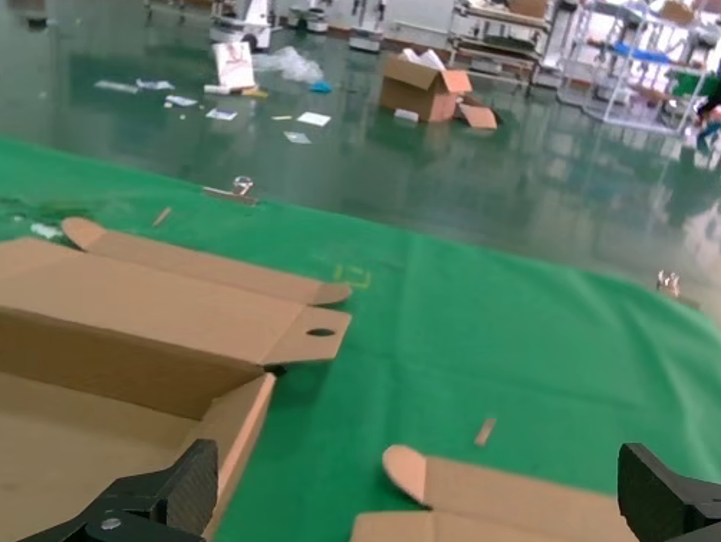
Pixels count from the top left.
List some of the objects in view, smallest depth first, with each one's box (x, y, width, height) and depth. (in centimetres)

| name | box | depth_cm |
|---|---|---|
| small cardboard scrap | [213, 42, 44, 49] | 399.1 |
| open cardboard box | [379, 56, 94, 66] | 422.0 |
| clear plastic bag | [254, 46, 69, 37] | 492.9 |

